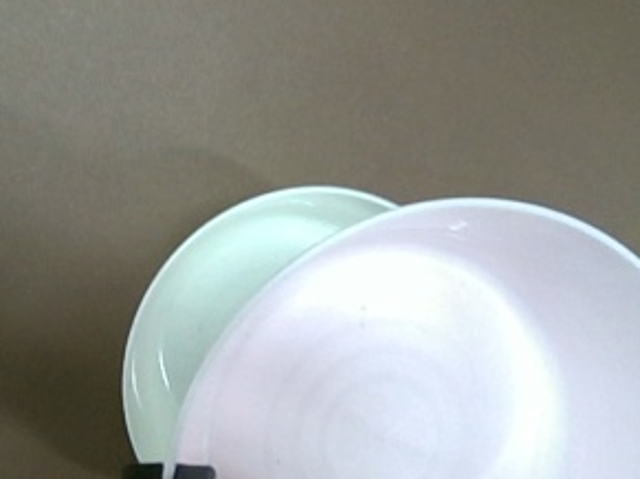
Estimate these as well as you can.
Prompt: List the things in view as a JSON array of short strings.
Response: ["pale pinkish-white bowl", "light green dish", "dark gripper tips", "brown surface"]

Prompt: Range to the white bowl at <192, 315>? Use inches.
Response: Its depth is about 11.2 in.

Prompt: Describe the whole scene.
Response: Two smooth, shiny dishes are seen against a plain brown background. A pale pinkish-white bowl is in front, partly covering a light green dish behind it. Dark gripper tips show at the bottom edge, on either side of the pinkish bowl's rim.

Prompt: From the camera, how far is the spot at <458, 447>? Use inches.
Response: 8.1 in from the camera.

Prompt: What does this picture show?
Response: A pale pinkish-white bowl overlaps a pale green dish on a plain brown surface.

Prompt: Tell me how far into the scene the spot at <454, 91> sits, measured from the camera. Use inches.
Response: It's roughly 12.4 in from the lens.

